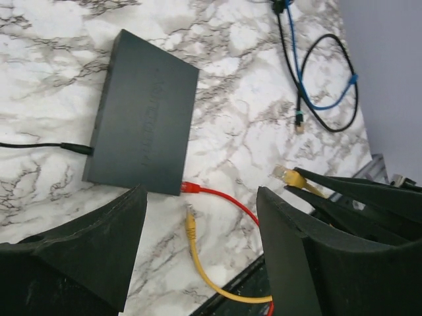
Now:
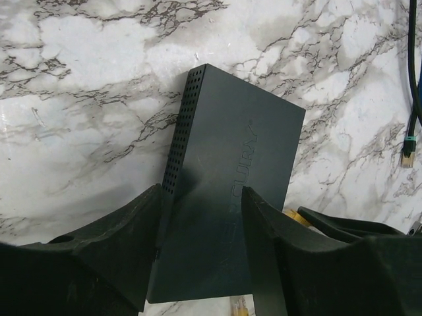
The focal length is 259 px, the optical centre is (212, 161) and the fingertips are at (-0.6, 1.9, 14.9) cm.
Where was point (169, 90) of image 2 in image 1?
[101, 48]
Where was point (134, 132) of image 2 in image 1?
[76, 71]
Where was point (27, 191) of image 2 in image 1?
out of view
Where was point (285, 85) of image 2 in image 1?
[188, 59]
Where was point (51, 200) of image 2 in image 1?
[14, 104]
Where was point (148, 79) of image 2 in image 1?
[86, 39]
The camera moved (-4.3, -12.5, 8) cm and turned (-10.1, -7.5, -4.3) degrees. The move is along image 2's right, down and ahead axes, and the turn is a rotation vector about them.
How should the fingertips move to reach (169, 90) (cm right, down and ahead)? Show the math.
In image 1: (101, 48)
Lens distortion: small
Without the rotation = (101, 48) rotated by (10.1, 7.5, 4.3) degrees = (141, -12)
Parallax in y = -12 - 90 = -102 px
Pixels from centre = -12 - 161 = -173 px
Depth = (focal length * move down - pixels from centre * move ahead) / parallax = (259 * (-12.5) - (-173) * 8) / (-102) = (-3237.5 - (-1384)) / (-102) = -1853.5 / (-102) = 18.2 cm
Right of the camera = (x - centre x) * depth / focal length = (169 - 212) * 18.2 / 259 = -3.0 cm
Down from the camera = (y - centre y) * depth / focal length = (90 - 161) * 18.2 / 259 = -5.0 cm
Offset = (right, down, depth) - fingertips = (-3.0, -5.0, 18.2) - (-0.6, 1.9, 14.9) = (-2.4, -6.9, 3.3) cm
Is that point where the fingertips would close? no
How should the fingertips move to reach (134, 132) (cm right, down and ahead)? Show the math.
In image 1: (76, 71)
Lens distortion: small
Without the rotation = (76, 71) rotated by (10.1, 7.5, 4.3) degrees = (116, 14)
Parallax in y = 14 - 132 = -118 px
Pixels from centre = 14 - 161 = -147 px
Depth = (focal length * move down - pixels from centre * move ahead) / parallax = (259 * (-12.5) - (-147) * 8) / (-118) = (-3237.5 - (-1176)) / (-118) = -2061.5 / (-118) = 17.5 cm
Right of the camera = (x - centre x) * depth / focal length = (134 - 212) * 17.5 / 259 = -5.3 cm
Down from the camera = (y - centre y) * depth / focal length = (132 - 161) * 17.5 / 259 = -2.0 cm
Offset = (right, down, depth) - fingertips = (-5.3, -2.0, 17.5) - (-0.6, 1.9, 14.9) = (-4.7, -3.9, 2.6) cm
Is that point where the fingertips would close? no
